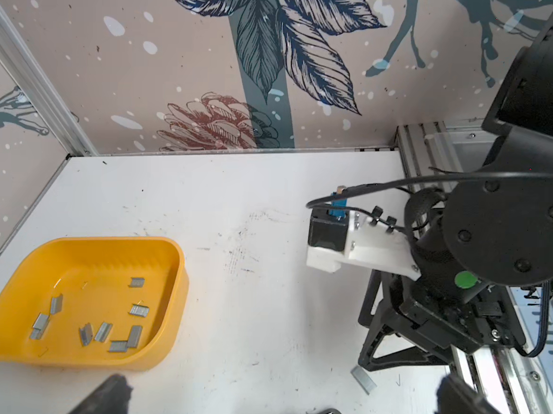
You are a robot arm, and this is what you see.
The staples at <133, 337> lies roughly 15.9 inches from the fingertips.
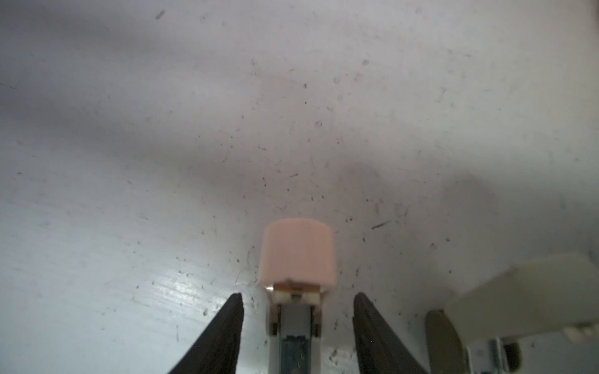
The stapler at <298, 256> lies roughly 2.1 inches from the fingertips.
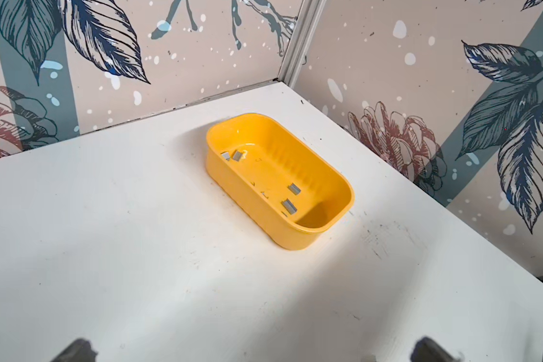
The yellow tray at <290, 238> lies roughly 15.0 inches from the fingertips.
